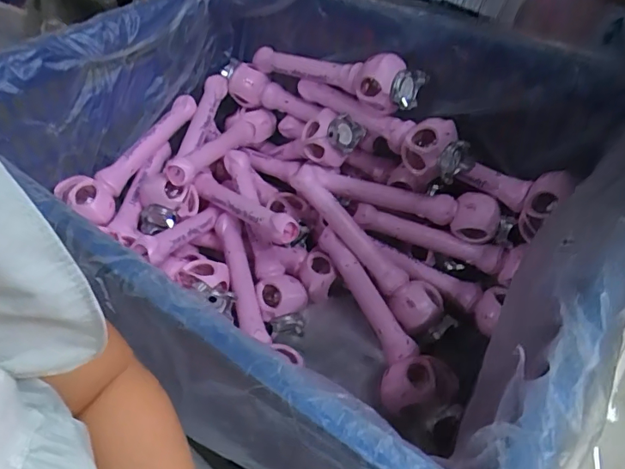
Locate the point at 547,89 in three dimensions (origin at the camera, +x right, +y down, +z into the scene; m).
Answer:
(0.351, -0.216, 0.749)

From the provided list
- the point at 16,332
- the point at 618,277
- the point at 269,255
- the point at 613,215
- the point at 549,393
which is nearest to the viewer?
the point at 16,332

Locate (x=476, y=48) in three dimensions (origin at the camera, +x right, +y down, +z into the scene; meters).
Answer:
(0.253, -0.287, 0.769)

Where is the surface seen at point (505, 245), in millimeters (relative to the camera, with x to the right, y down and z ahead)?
(318, 18, 826)

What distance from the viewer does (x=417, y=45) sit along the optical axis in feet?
2.514

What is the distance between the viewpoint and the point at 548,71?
2.396 ft

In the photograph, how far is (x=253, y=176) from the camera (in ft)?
3.108

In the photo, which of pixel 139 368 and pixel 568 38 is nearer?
pixel 139 368

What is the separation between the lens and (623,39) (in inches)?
28.96

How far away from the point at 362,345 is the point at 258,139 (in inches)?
19.96

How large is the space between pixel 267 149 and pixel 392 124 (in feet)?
0.945

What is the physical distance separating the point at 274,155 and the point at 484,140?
0.401 meters

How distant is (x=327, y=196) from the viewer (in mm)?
835

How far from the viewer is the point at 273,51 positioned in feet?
3.098

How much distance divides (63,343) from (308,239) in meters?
0.734

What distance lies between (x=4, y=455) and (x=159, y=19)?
785mm

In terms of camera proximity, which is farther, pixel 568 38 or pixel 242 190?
pixel 242 190

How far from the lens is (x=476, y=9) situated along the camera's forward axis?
82.1cm

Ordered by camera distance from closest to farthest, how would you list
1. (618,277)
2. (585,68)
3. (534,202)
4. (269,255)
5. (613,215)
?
(618,277) → (613,215) → (585,68) → (534,202) → (269,255)

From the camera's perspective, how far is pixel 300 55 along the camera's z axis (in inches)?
36.65

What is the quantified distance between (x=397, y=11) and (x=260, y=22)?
27.1 cm

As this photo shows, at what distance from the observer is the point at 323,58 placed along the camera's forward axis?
2.941ft
